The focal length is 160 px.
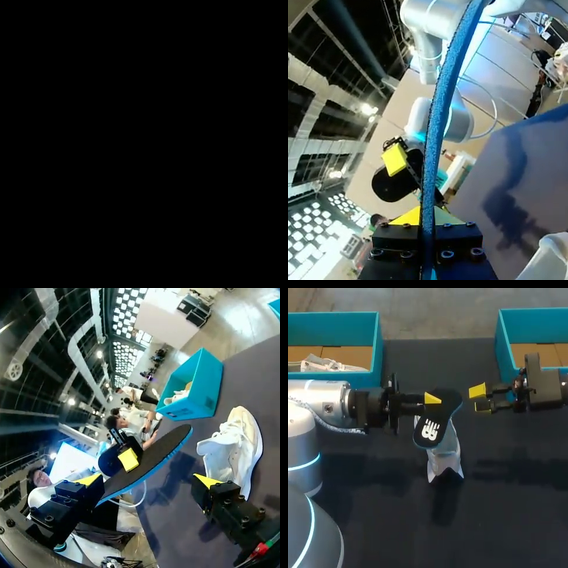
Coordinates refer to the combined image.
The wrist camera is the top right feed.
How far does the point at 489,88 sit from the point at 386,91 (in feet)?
16.544

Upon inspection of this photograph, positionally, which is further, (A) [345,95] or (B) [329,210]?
(B) [329,210]

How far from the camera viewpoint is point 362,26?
3.414 m

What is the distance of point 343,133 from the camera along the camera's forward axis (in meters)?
5.691

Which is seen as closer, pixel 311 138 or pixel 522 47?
pixel 522 47

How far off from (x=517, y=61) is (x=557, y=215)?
8.832ft

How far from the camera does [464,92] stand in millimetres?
2133

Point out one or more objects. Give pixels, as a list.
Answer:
- insole [438,111]

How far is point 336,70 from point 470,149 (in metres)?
4.168

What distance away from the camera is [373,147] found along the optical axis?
237.3 centimetres

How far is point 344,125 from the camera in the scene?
556.5cm

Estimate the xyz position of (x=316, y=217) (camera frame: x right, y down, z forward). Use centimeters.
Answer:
(-440.4, 304.0, 480.2)

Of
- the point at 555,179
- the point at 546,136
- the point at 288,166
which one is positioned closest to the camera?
the point at 555,179

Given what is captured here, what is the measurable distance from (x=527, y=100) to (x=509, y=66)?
60.8 centimetres

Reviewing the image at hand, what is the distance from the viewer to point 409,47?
5.849 m

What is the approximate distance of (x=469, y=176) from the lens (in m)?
0.935

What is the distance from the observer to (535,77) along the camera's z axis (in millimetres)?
2156

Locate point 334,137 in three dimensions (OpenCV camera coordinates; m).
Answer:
(-3.355, -0.105, 5.193)
